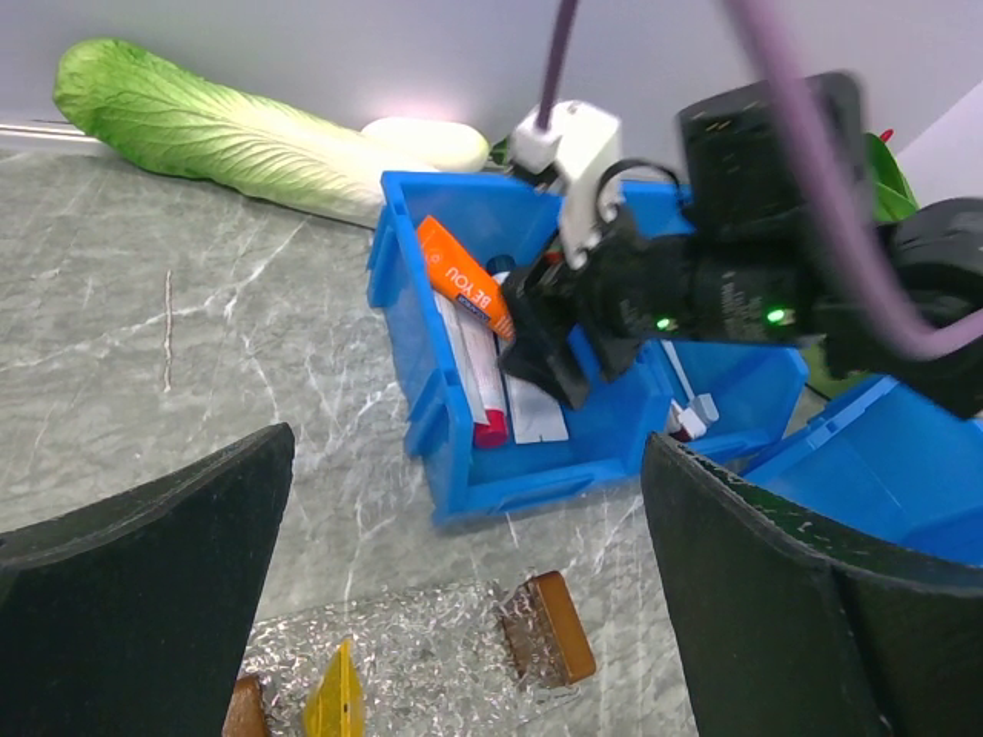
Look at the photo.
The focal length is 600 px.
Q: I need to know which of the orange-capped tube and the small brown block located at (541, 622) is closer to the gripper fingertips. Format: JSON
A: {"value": "small brown block"}
